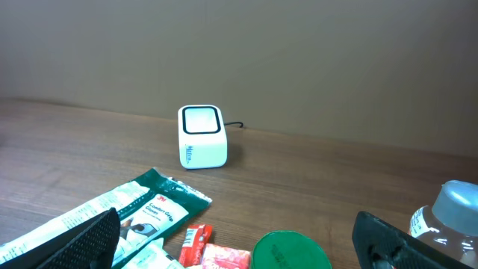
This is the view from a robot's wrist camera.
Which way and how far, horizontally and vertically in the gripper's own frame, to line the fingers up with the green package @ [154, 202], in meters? Left: 0.122 m, down: 0.168 m.
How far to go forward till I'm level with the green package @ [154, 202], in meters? ~0.209 m.
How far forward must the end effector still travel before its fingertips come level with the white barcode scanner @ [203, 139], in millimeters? ~329 mm.
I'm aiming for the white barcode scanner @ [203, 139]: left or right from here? Left.
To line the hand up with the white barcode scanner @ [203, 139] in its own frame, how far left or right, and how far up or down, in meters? Left: 0.063 m, down: 0.122 m.
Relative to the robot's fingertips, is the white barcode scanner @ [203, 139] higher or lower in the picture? Higher.
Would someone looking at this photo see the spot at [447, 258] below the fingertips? Yes.
